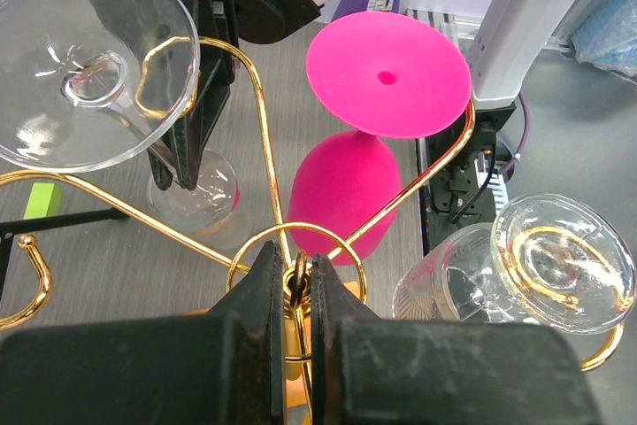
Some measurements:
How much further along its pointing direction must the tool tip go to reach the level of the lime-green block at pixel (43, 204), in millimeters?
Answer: Close to 223 mm.
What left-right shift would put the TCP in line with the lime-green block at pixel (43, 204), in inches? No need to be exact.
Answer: Looks like 13 in to the left.
